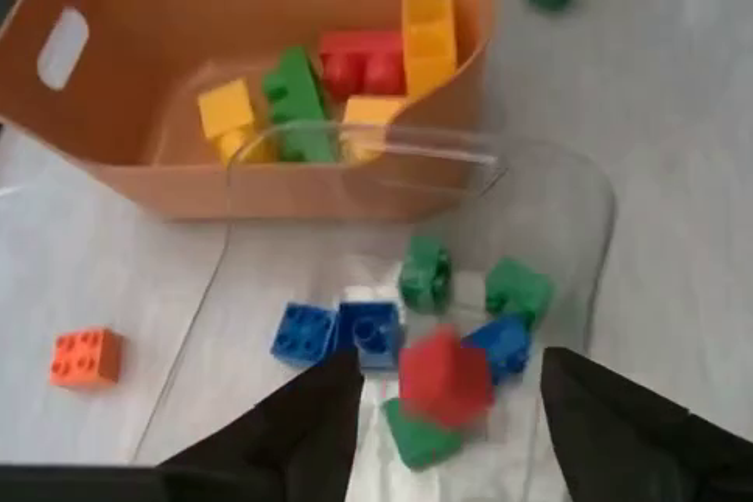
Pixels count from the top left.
If the gripper were lined up over the small green block at 428,443 but meant to reach the orange brick at 86,348, which way should it shift in the image, left or right?
(a) left
(b) right
a
With x increasing to the right across the image, is the x-coordinate of the orange brick at 86,348 less than that of the small green block at 428,443?
(a) yes
(b) no
a
Does the part of the orange bin at 170,47 fall inside the right half of the frame?
(a) yes
(b) no
b
